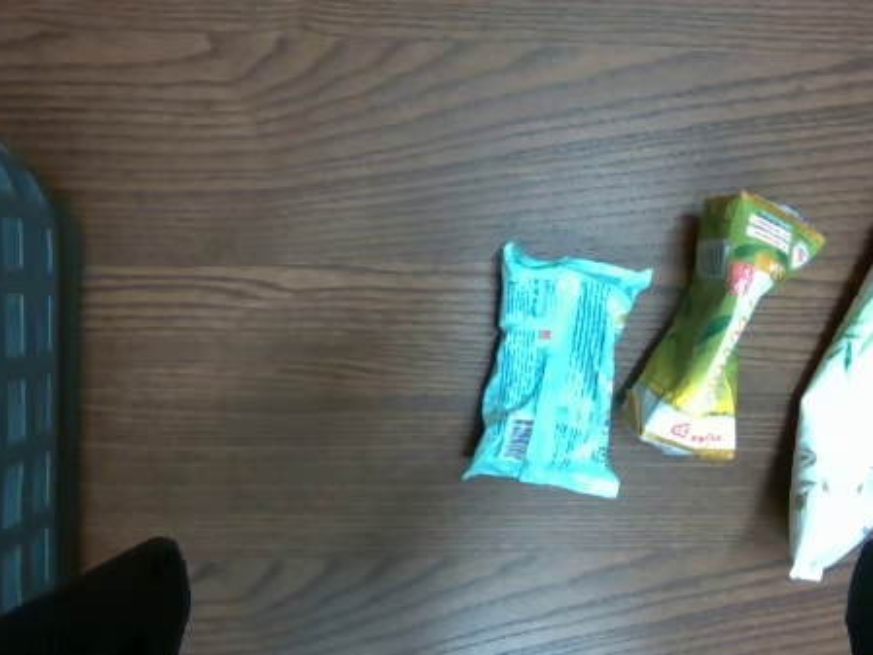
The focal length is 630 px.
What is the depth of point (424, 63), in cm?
34.2
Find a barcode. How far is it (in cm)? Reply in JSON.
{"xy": [520, 430], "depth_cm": 33.0}
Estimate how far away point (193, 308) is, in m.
0.341
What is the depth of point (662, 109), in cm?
35.2
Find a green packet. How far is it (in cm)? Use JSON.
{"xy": [759, 243], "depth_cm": 29.5}
